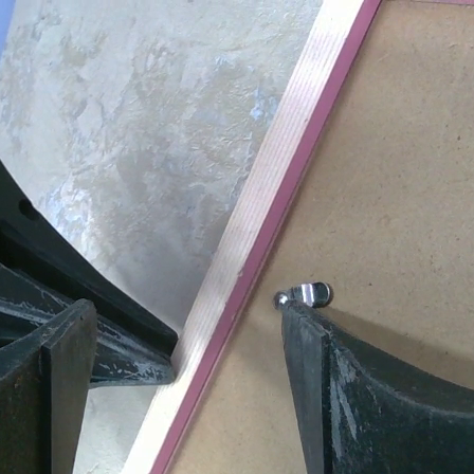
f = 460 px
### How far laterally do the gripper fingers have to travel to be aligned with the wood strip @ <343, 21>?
right 48 millimeters

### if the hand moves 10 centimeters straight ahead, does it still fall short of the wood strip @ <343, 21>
no

